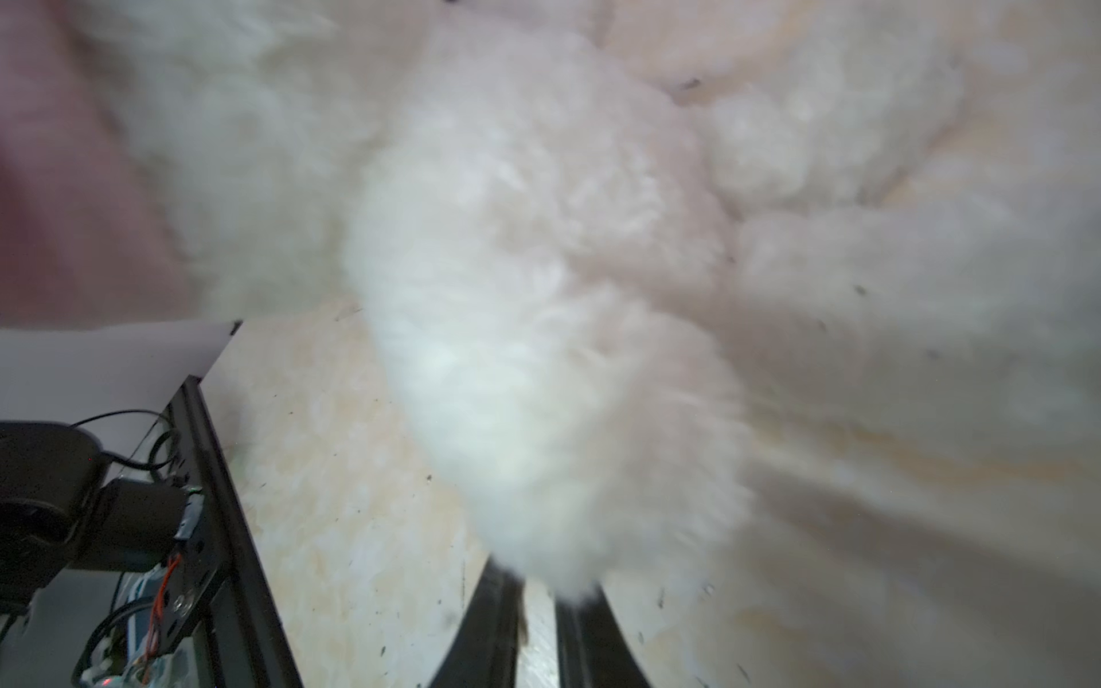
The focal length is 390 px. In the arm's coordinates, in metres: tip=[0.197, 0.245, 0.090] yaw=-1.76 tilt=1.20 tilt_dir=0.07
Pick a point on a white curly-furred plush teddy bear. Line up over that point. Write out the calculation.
White curly-furred plush teddy bear: at (346, 122)
Where the gripper would land: (641, 578)
Error right in the image: about 0.004 m
Error up in the image: about 0.065 m
Image right, in the arm's axes = (cos(yaw), sin(yaw)) = (cos(-1.76), sin(-1.76)) = (-0.188, -0.982)
Image up, in the arm's axes = (-sin(yaw), cos(yaw)) = (0.982, -0.188)
Move = error right * image right + error up * image up = 0.004 * (-0.188, -0.982) + 0.065 * (0.982, -0.188) = (0.063, -0.016) m
Target = tip + move = (0.197, 0.245) + (0.063, -0.016) = (0.260, 0.229) m
Length of the move = sqrt(0.063^2 + (-0.016)^2) = 0.065 m
Lined up already (within 0.02 m)? 0.065 >= 0.02, so no
